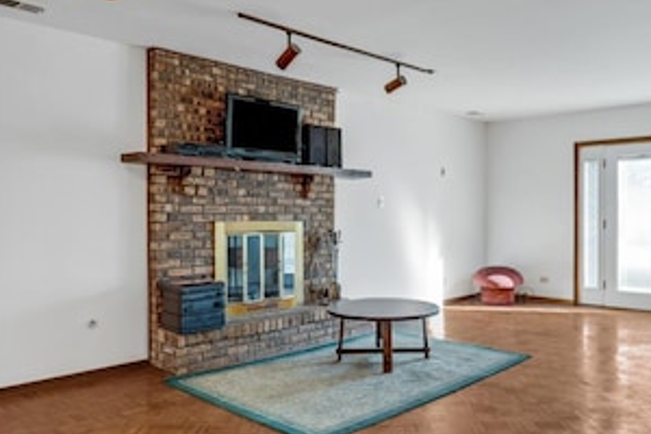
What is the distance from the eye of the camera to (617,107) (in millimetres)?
7071

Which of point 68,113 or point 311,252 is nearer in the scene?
point 68,113

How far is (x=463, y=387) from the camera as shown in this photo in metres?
4.03

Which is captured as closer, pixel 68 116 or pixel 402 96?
pixel 68 116

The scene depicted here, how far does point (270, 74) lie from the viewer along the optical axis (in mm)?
5622

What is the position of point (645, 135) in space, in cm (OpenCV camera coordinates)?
(392, -98, 686)

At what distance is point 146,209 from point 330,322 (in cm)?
198

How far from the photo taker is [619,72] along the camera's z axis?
210 inches

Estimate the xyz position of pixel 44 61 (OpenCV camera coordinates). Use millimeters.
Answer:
(-1996, -1103, 4381)

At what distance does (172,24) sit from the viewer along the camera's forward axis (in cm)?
423

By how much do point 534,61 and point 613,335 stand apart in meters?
2.86

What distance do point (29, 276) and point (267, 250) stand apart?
198 cm

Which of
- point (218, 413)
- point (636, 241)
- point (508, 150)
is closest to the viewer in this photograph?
point (218, 413)

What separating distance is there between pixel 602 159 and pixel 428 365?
4.30 m

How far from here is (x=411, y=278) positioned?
23.7ft

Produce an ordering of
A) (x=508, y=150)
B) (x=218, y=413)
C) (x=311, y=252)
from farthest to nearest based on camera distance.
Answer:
(x=508, y=150)
(x=311, y=252)
(x=218, y=413)

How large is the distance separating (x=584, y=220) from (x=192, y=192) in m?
5.18

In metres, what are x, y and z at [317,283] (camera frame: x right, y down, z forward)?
(-0.05, 0.68, 5.88)

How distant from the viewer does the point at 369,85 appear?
20.1 ft

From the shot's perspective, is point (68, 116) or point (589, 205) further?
point (589, 205)

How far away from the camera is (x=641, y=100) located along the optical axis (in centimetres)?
665

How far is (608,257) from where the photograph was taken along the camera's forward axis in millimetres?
7198

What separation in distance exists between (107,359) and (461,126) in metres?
5.50
